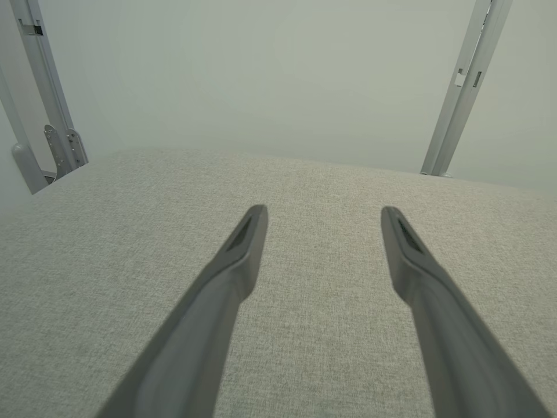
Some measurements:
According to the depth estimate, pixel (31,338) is 0.206 m from the camera.
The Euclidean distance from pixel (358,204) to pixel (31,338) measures 0.308 m.
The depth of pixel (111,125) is 0.808 m.
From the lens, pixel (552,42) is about 0.502 m away.
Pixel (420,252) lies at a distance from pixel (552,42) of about 0.776 m.
